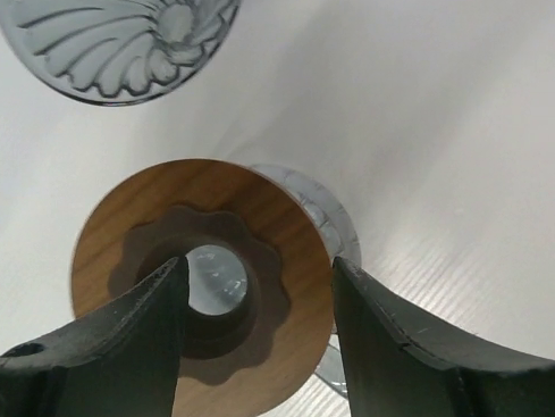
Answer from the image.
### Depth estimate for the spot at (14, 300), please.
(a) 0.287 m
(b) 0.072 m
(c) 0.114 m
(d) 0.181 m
(a)

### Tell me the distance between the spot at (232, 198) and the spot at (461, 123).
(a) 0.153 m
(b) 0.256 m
(a)

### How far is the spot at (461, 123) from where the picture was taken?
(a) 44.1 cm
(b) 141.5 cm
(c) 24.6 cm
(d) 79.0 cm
(c)

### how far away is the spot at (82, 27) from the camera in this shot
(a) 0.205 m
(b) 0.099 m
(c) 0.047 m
(a)

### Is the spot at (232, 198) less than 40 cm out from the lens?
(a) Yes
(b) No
(a)

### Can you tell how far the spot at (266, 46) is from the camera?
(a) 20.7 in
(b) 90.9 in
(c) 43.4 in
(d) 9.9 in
(d)

